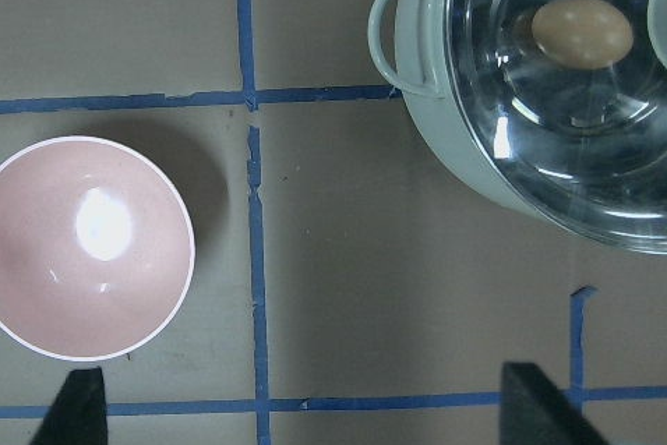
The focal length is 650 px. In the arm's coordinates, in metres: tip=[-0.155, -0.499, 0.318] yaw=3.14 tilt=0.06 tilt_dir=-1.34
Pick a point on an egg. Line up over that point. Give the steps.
Egg: at (581, 31)
Spot straight below the gripper: (274, 206)
Offset right in the picture: about 0.181 m
Offset up in the picture: about 0.111 m
Picture right, in the arm's axes = (cos(yaw), sin(yaw)) = (cos(3.14), sin(3.14)) = (-1.000, 0.002)
Picture up, in the arm's axes = (-sin(yaw), cos(yaw)) = (-0.002, -1.000)
Move = offset right * picture right + offset up * picture up = 0.181 * (-1.000, 0.002) + 0.111 * (-0.002, -1.000) = (-0.181, -0.111) m
Target = tip + move = (-0.155, -0.499) + (-0.181, -0.111) = (-0.336, -0.610) m
Length of the move = sqrt((-0.181)^2 + (-0.111)^2) = 0.212 m
Lined up before moving (within 0.02 m)? 0.212 >= 0.02, so no
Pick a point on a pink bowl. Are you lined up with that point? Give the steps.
Pink bowl: at (81, 239)
Spot straight below the gripper: (274, 206)
Offset right in the picture: about -0.144 m
Offset up in the picture: about -0.020 m
Picture right, in the arm's axes = (cos(yaw), sin(yaw)) = (cos(3.14), sin(3.14)) = (-1.000, 0.002)
Picture up, in the arm's axes = (-sin(yaw), cos(yaw)) = (-0.002, -1.000)
Move = offset right * picture right + offset up * picture up = -0.144 * (-1.000, 0.002) + (-0.020) * (-0.002, -1.000) = (0.144, 0.020) m
Target = tip + move = (-0.155, -0.499) + (0.144, 0.020) = (-0.011, -0.479) m
Length of the move = sqrt(0.144^2 + 0.020^2) = 0.145 m
Lined up (within 0.02 m)? 0.145 >= 0.02, so no
